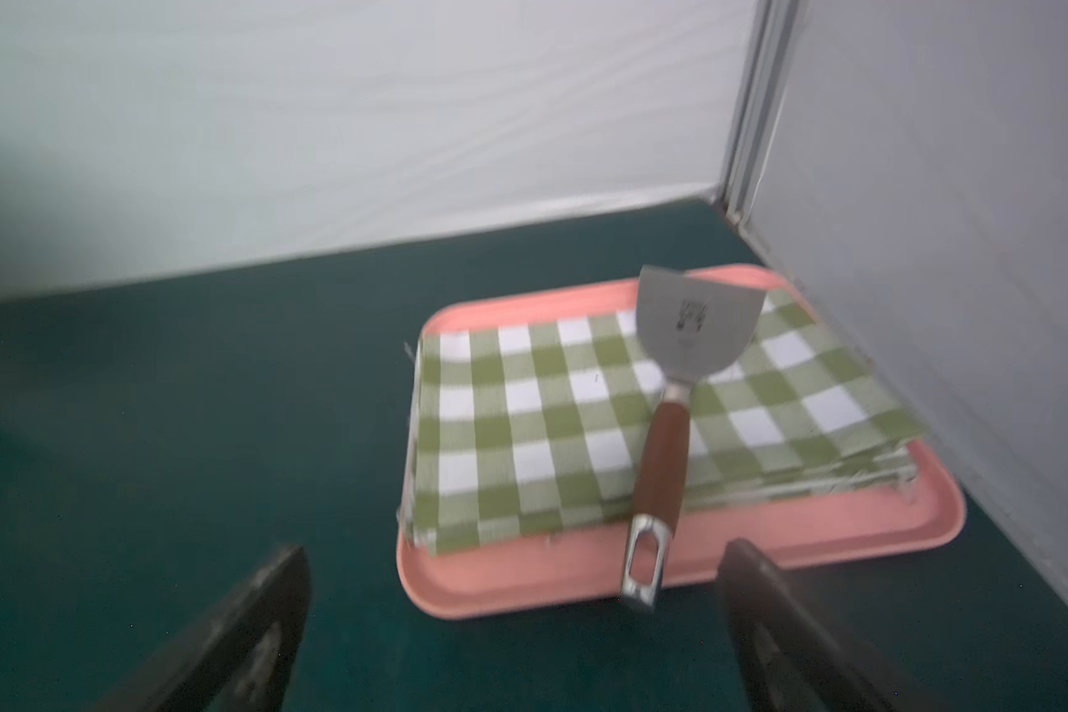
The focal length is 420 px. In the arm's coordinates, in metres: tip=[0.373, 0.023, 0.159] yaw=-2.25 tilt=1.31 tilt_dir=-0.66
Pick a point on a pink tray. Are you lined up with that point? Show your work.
Pink tray: at (804, 533)
Where the gripper would land, going straight down: (540, 702)
Error right in the picture ≈ 0.142 m
Error up in the picture ≈ 0.062 m
Picture right, in the arm's axes = (cos(yaw), sin(yaw)) = (cos(-2.25), sin(-2.25)) = (-0.628, -0.778)
Picture up, in the arm's axes = (-sin(yaw), cos(yaw)) = (0.778, -0.628)
Move = error right × picture right + error up × picture up = 0.142 × (-0.628, -0.778) + 0.062 × (0.778, -0.628) = (-0.041, -0.149) m
Target = tip + move = (0.373, 0.023) + (-0.041, -0.149) = (0.332, -0.126) m
Length of the move = √((-0.041)² + (-0.149)²) = 0.155 m
Lined up (within 0.02 m)? 0.155 ≥ 0.02, so no
